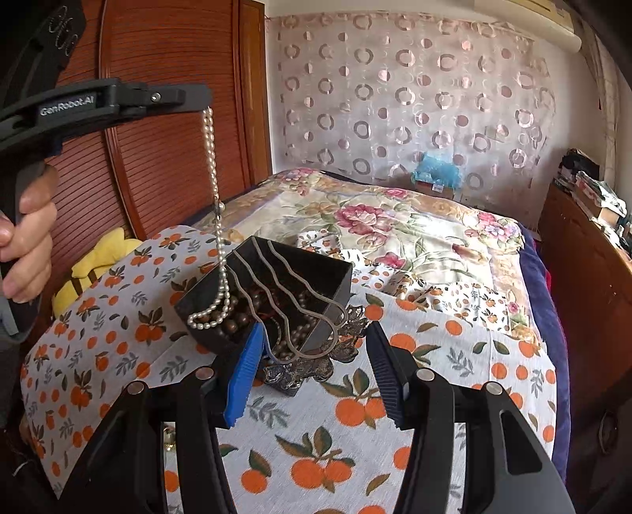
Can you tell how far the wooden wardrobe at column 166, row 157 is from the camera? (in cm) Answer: 79.0
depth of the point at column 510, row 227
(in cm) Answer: 92.1
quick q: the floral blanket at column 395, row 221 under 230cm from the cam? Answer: Yep.
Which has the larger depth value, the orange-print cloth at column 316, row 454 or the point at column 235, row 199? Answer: point at column 235, row 199
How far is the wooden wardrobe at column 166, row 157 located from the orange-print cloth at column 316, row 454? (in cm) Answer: 106.5
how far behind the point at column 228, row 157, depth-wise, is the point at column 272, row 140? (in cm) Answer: 98.8
